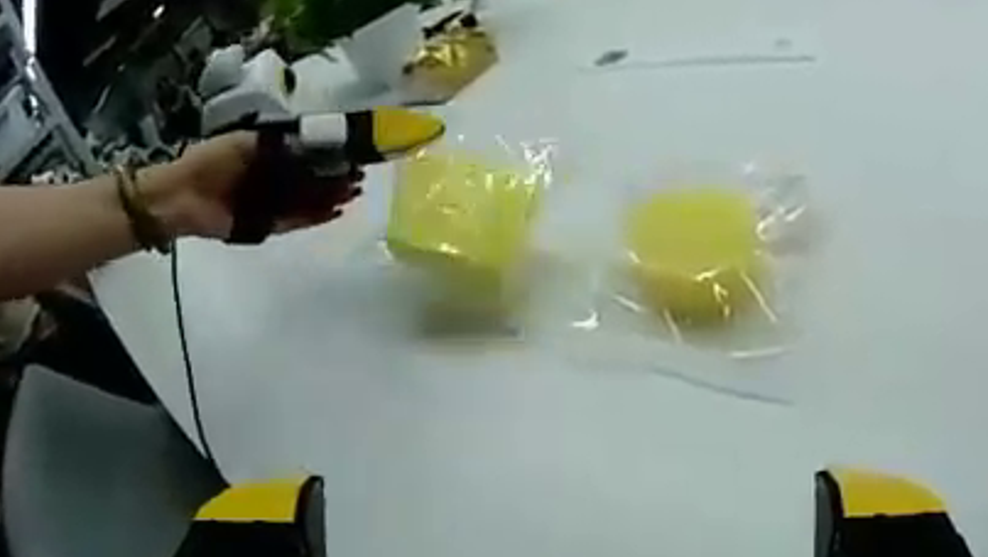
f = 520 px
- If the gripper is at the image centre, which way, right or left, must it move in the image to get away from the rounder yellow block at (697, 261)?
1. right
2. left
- 2.
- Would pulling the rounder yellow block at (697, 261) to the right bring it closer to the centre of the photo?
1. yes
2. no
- 2.
